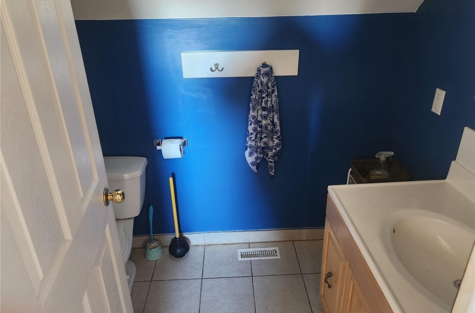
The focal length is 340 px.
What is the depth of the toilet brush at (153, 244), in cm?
228.3
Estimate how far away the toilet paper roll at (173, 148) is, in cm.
198.4
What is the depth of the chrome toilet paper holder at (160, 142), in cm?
205.8
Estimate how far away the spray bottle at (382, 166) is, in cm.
190.3
